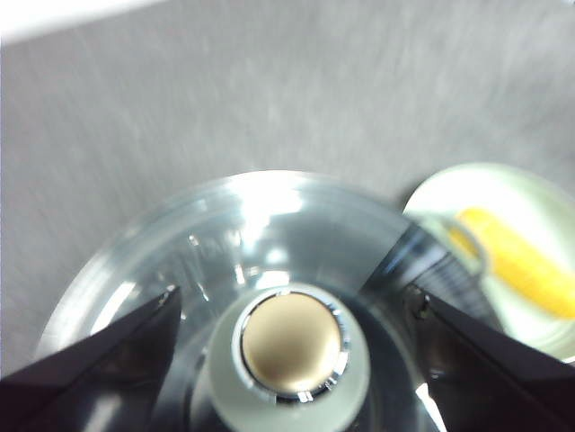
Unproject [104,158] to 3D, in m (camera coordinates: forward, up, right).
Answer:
(0.446, 0.063, -0.206)

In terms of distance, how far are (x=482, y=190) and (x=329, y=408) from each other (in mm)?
356

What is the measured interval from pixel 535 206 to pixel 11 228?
53.2 cm

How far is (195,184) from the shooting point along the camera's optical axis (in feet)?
1.423

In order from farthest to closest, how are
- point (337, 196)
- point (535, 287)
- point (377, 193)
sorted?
point (377, 193) > point (535, 287) > point (337, 196)

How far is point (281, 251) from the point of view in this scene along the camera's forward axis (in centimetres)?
28.1

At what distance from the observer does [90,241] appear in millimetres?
391

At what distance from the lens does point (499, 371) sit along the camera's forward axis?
0.268 ft

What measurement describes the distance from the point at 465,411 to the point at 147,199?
38.2cm

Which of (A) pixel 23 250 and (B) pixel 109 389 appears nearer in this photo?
(B) pixel 109 389

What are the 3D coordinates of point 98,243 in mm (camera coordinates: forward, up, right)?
(391, -26, -187)

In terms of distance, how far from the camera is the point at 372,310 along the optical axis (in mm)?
294

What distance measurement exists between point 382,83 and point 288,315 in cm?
45.2

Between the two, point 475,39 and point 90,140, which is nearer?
point 90,140

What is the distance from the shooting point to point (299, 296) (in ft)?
0.549

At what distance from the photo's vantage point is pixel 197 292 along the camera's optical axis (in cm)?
27.7

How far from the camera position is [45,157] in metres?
0.443

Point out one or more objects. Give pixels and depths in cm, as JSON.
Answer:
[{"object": "lid knob", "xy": [292, 344], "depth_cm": 15.7}]
